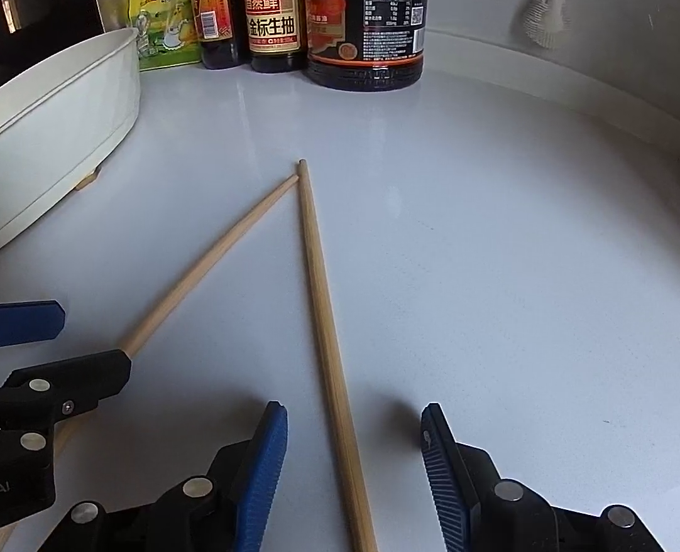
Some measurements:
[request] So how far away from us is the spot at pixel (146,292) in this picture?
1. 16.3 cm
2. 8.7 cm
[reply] 1
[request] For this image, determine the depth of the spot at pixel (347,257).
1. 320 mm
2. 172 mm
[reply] 2
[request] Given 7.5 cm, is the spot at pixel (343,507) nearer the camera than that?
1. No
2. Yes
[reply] 1
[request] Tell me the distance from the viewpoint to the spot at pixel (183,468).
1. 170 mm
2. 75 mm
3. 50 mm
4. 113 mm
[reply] 4
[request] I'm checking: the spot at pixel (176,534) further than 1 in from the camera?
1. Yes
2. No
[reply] 1
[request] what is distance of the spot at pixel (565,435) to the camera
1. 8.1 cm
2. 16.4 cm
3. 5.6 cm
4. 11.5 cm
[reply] 4
